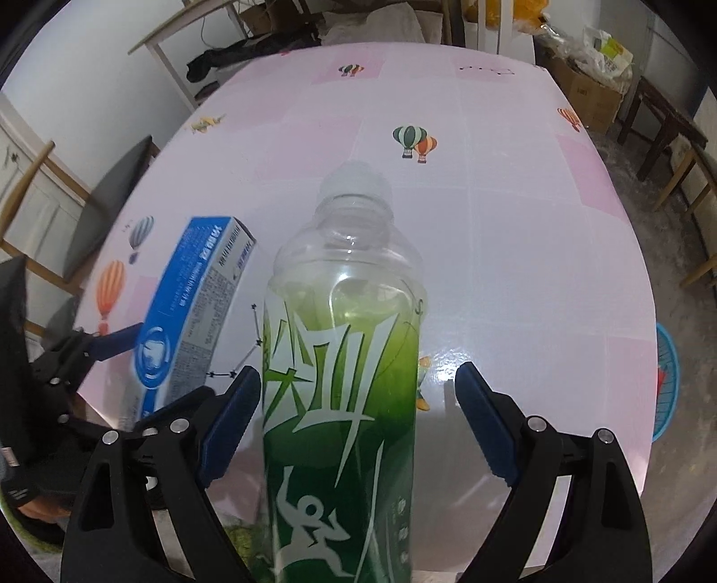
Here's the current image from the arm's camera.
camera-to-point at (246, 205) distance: 21 cm
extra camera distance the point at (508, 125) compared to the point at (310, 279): 10 cm
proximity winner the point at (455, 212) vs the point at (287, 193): The point at (455, 212)
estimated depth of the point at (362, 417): 8 cm
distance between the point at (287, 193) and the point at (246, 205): 4 cm
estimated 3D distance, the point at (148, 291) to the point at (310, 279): 20 cm
